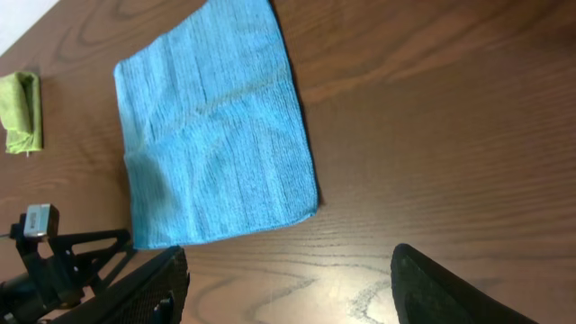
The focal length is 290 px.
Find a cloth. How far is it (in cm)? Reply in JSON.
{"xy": [219, 160], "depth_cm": 36.7}
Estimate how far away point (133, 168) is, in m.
0.450
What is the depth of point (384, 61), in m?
0.267
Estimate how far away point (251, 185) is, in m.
0.343
